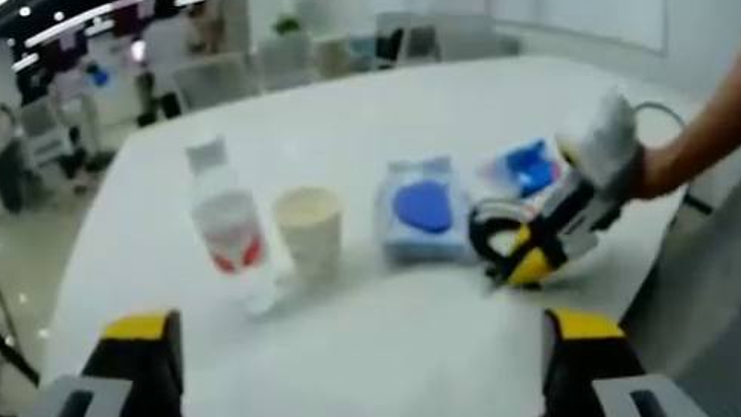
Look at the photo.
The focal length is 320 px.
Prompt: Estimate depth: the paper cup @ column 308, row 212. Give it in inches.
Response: Around 12.1 inches.

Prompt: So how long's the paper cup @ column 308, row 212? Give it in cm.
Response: Around 9.9 centimeters.

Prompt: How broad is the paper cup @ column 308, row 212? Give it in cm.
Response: Around 5.6 centimeters.

